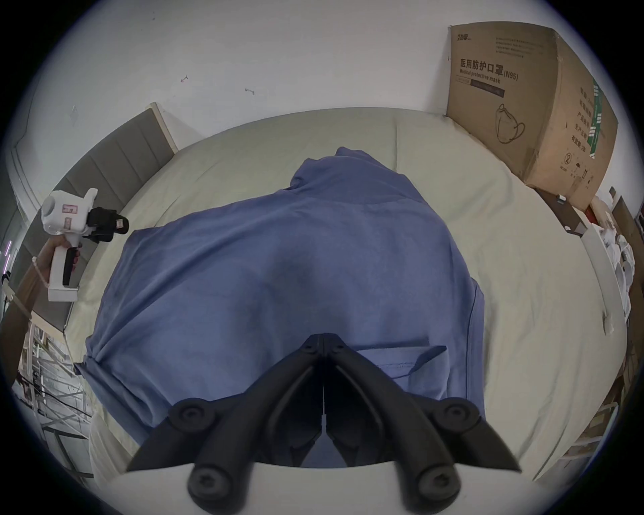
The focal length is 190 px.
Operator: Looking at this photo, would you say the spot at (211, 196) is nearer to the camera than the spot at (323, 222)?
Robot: no
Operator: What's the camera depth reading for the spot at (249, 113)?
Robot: 703 millimetres
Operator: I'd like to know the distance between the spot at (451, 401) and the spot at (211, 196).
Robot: 444 millimetres
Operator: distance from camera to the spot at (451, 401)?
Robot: 47 millimetres
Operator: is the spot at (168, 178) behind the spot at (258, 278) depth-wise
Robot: yes
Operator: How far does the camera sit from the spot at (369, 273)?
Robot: 187 millimetres
